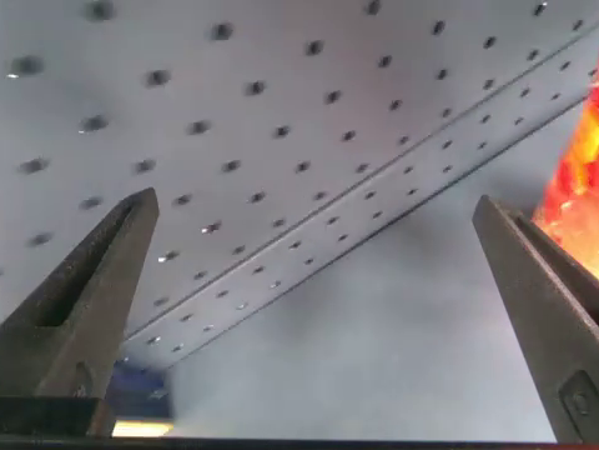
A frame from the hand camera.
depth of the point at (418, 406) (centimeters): 21.4
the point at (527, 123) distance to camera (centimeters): 25.4
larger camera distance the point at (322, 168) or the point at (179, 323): point at (179, 323)
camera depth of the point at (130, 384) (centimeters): 23.4
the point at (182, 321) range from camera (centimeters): 23.6
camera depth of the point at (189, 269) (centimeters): 20.6
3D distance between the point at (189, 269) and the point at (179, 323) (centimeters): 4.7
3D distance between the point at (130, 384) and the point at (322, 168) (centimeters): 16.6
